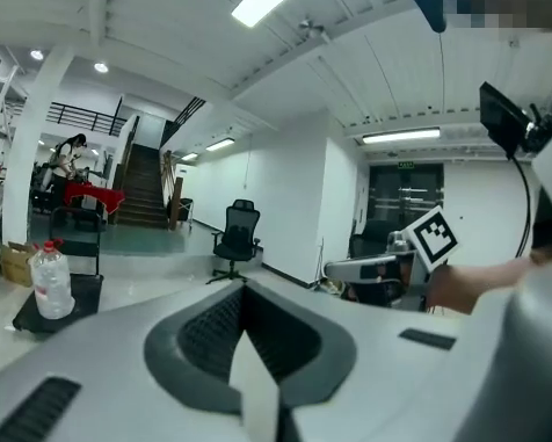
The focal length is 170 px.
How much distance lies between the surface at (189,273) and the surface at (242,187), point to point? Roughly 228 centimeters
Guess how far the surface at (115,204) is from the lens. Roughly 212 centimeters
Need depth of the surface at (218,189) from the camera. Roughly 465 centimeters
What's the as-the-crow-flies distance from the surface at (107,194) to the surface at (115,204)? Roughly 23 centimeters
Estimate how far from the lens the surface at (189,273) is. Roughly 233 centimeters
